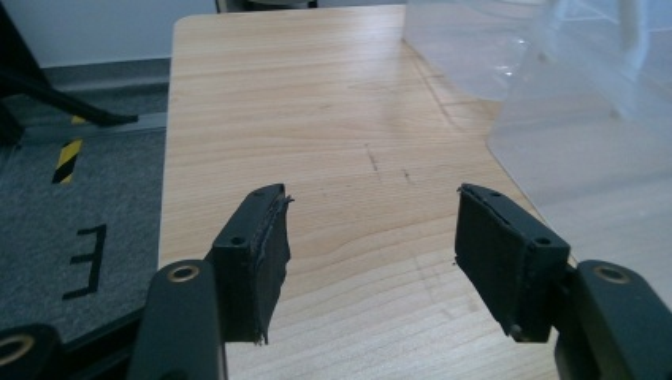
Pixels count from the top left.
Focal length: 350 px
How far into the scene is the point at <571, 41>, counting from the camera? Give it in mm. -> The depth is 195 mm.
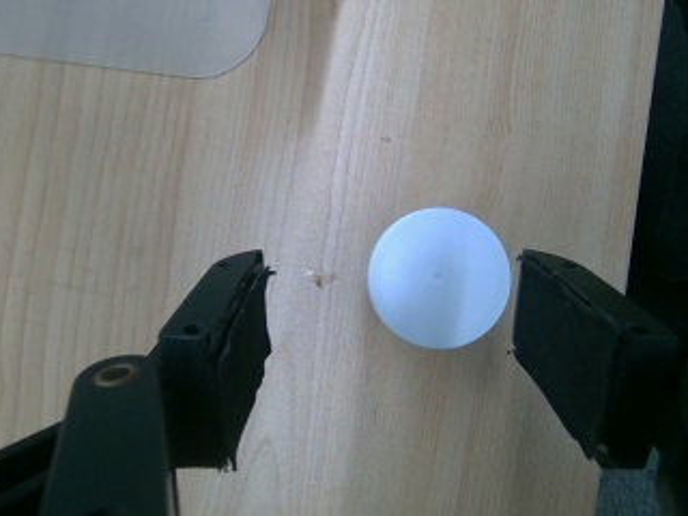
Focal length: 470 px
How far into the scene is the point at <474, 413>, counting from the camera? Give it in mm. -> The depth is 181 mm.
